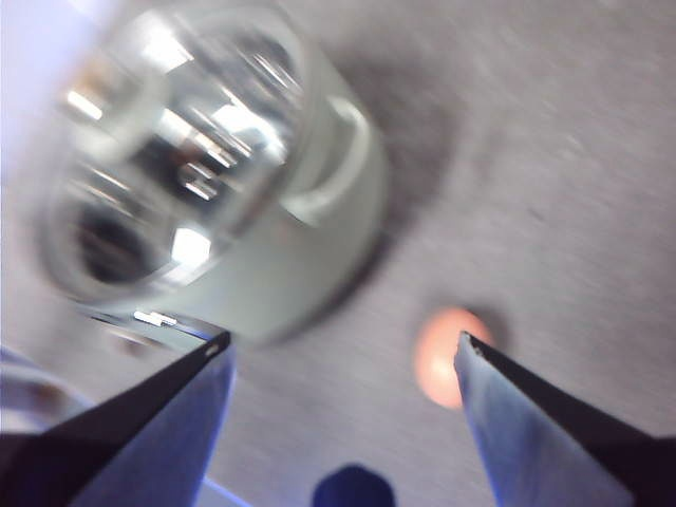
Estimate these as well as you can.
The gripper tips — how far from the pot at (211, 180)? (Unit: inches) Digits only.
12
